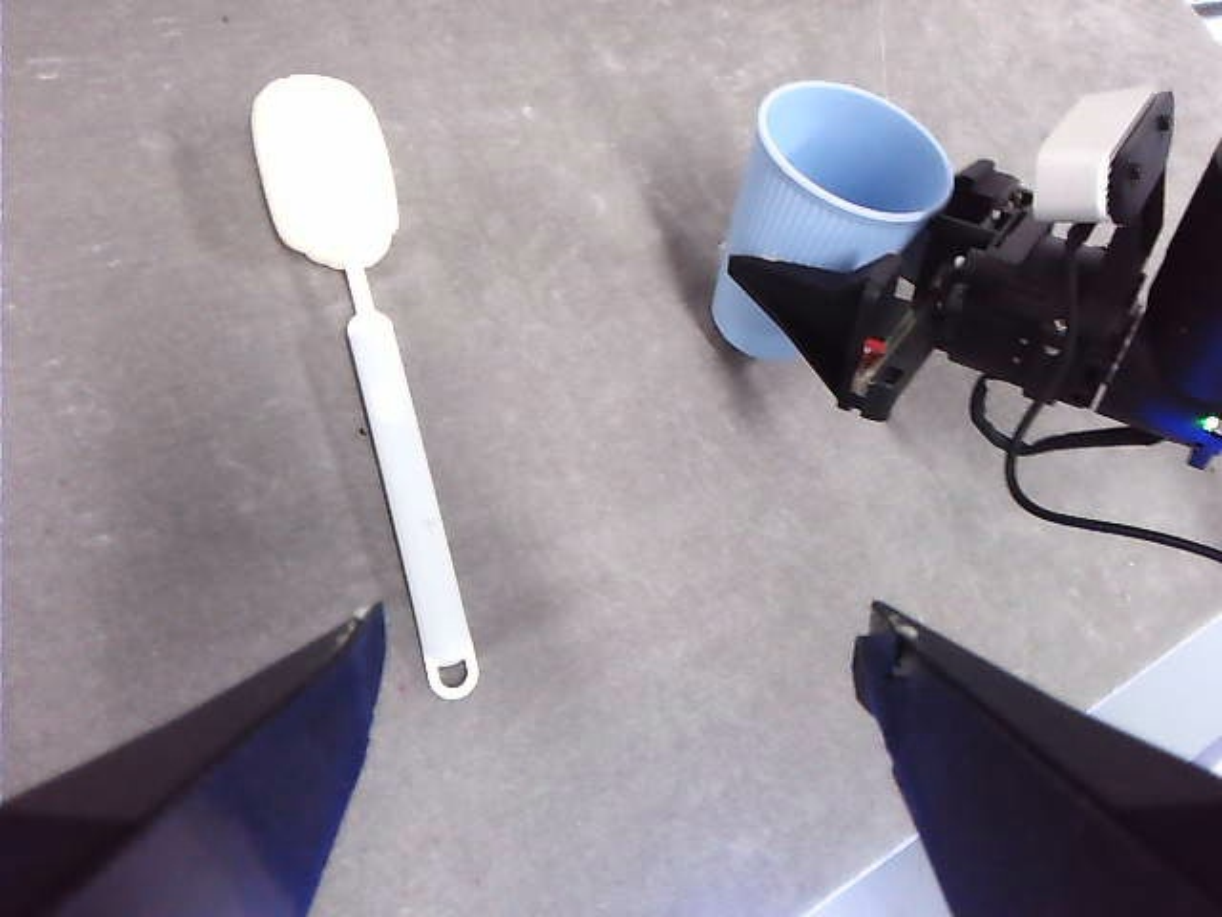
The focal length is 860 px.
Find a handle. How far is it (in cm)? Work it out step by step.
Location: (417, 524)
Opposite edges: (368, 310), (458, 697)
Apparent span = sqrt((458 - 368)^2 + (697 - 310)^2) = 397 px
Real span ≈ 16.7 cm
Distance = focal length * real span / apparent span = 860 * 16.7 / 397 = 36.2 cm
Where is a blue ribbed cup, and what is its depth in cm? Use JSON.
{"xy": [846, 176], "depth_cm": 40.5}
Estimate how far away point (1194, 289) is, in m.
0.28
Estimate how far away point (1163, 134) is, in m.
0.31
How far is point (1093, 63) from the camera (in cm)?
71.0
